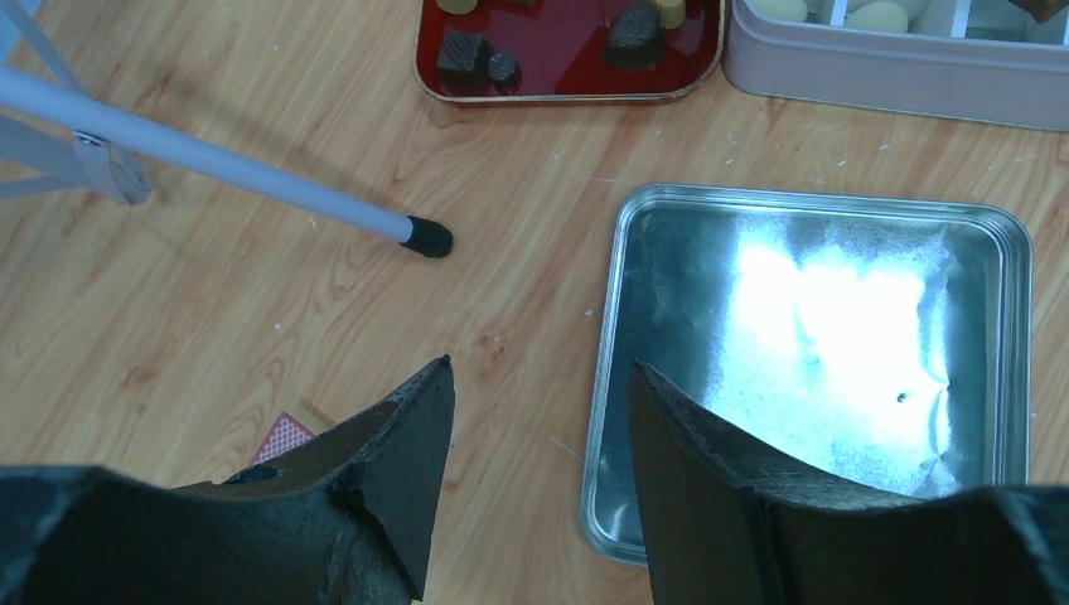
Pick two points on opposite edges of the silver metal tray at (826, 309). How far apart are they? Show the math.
Physical size ≈ 19.1 cm
Edges: (596, 370), (1027, 399)
Apparent size = √((1027 - 596)² + (399 - 370)²) = 432 px
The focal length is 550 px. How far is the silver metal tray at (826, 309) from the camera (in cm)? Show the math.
Distance from the camera = focal length × physical size / apparent size = 550 × 19.1 / 432 = 24.3 cm
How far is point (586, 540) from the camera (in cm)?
26.9
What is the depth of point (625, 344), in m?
0.28
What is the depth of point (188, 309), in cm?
33.3
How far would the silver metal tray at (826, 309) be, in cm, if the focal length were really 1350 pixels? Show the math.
Distance from the camera = focal length × physical size / apparent size = 1350 × 19.1 / 432 = 59.7 cm
